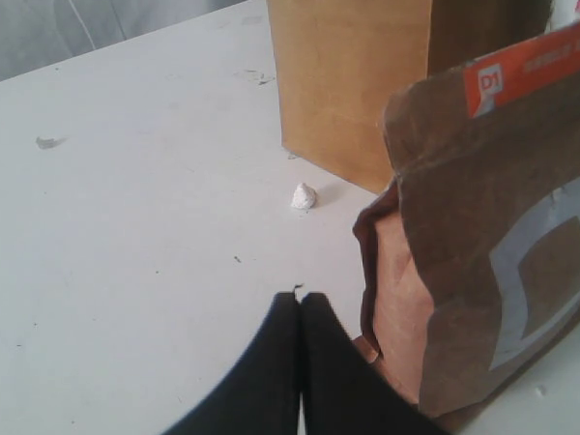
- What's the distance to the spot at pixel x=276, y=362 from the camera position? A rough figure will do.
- 8 cm
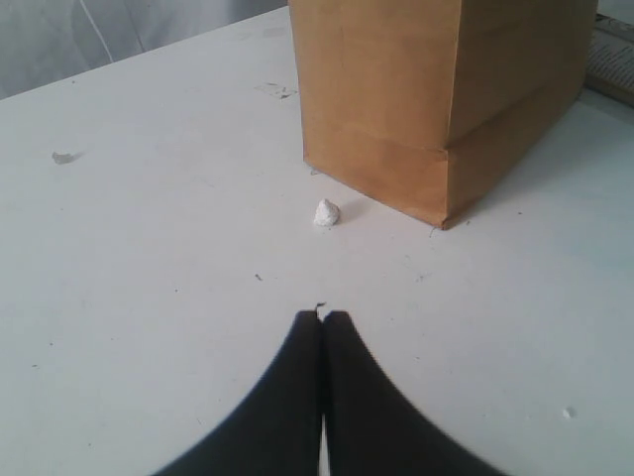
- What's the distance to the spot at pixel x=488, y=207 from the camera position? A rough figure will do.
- 34 cm
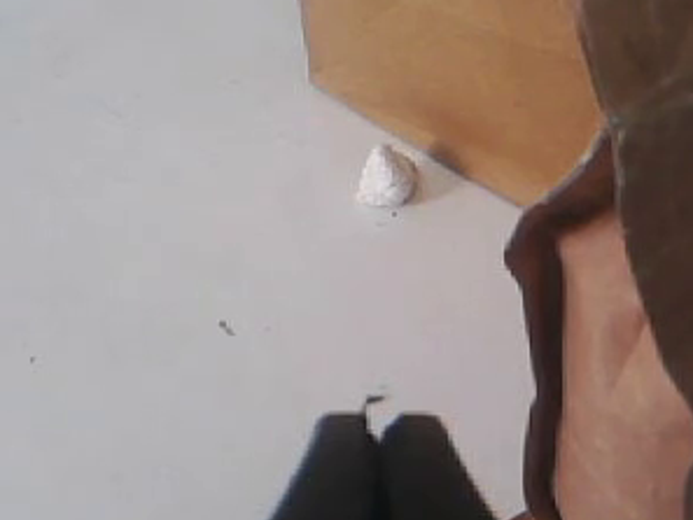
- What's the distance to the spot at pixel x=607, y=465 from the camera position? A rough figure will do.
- 19 cm
